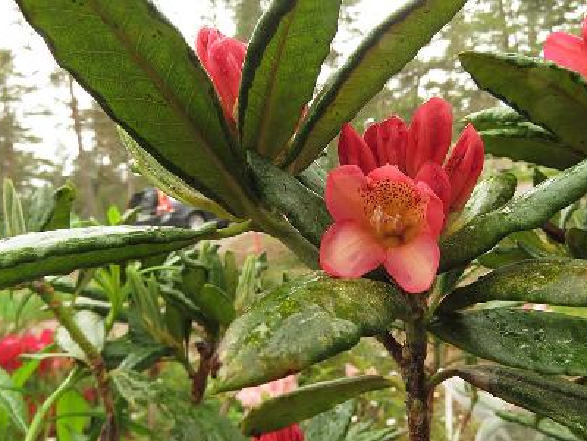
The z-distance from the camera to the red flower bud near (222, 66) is 34.2 centimetres.
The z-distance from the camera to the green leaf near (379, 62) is 31.5 centimetres.
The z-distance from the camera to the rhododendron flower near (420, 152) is 33.0 centimetres.
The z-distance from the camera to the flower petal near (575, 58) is 40.1 centimetres.
